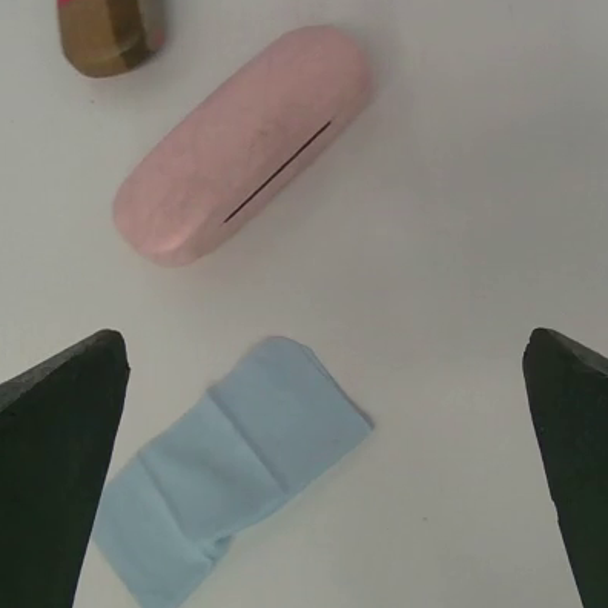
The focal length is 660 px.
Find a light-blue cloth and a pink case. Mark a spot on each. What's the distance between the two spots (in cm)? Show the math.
Light-blue cloth: pixel (275, 422), depth ≈ 31.3 cm
Pink case: pixel (284, 105), depth ≈ 33.4 cm
Gap in the image plane ≈ 15.6 cm
Depth gap = 33.4 - 31.3 = 2.1 cm
Total distance = √(gap in the image plane² + depth gap²) = √(15.6² + 2.1²) = 15.7 cm
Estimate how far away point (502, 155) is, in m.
0.339
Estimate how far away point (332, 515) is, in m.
0.296
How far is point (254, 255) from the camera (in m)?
0.347
